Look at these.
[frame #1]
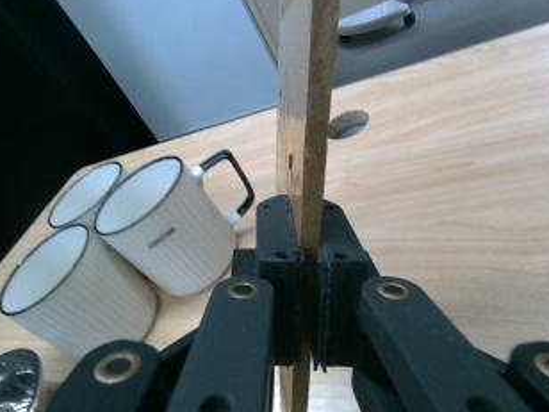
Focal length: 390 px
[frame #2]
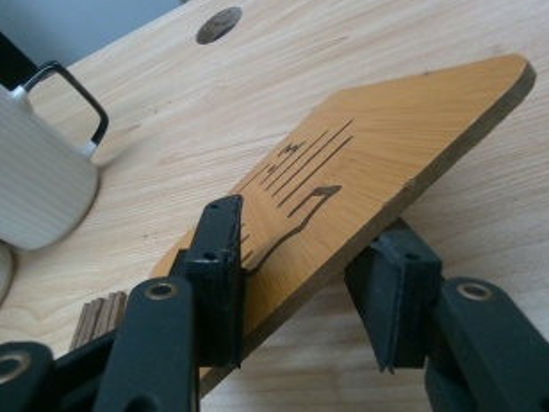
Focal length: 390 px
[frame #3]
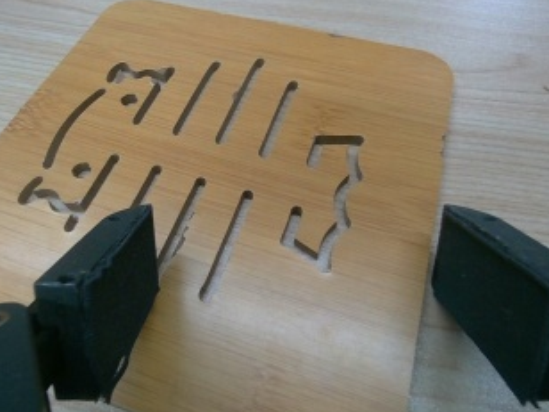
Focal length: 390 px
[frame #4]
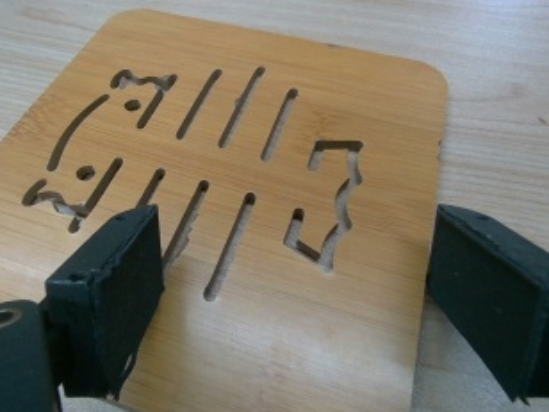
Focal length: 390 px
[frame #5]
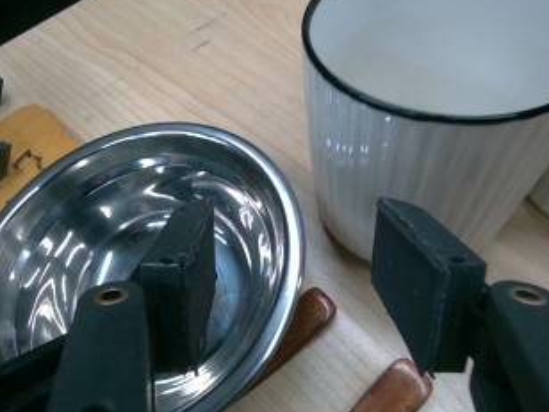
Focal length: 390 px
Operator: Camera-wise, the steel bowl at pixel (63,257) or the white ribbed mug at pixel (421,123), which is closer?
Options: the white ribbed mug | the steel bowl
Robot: the white ribbed mug
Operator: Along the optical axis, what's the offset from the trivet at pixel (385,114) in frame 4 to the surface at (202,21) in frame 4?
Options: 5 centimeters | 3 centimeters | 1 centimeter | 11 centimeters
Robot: 3 centimeters
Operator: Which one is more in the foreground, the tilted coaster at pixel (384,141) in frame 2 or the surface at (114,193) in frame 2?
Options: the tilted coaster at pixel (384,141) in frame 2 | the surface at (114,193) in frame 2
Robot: the tilted coaster at pixel (384,141) in frame 2
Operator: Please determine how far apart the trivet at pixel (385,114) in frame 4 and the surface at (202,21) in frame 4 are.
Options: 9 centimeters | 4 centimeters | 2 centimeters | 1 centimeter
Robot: 9 centimeters
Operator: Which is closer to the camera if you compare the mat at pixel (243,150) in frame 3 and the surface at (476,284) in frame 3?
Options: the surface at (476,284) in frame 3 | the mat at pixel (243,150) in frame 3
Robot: the surface at (476,284) in frame 3
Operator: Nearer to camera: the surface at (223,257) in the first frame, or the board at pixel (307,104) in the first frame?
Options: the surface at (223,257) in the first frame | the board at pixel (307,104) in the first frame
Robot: the board at pixel (307,104) in the first frame
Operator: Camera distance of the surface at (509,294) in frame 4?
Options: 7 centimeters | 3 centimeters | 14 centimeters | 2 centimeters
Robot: 7 centimeters
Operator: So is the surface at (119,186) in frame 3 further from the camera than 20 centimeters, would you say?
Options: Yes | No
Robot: No
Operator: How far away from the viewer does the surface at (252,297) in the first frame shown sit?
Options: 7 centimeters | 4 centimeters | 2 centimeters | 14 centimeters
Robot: 7 centimeters
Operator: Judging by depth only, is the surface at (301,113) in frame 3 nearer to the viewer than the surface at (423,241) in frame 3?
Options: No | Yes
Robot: No
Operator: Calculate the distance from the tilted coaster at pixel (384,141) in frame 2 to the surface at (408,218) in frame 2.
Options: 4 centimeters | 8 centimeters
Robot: 8 centimeters
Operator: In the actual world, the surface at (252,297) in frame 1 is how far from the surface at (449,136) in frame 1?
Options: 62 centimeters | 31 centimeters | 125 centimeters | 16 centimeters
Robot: 31 centimeters
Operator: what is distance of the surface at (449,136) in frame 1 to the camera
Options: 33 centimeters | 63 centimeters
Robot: 33 centimeters
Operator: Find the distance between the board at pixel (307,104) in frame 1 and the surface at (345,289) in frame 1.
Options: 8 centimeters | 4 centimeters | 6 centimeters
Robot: 4 centimeters
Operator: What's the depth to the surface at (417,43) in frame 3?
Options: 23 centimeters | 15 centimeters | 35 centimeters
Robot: 15 centimeters
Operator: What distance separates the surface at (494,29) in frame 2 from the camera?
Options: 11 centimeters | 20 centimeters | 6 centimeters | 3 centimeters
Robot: 20 centimeters
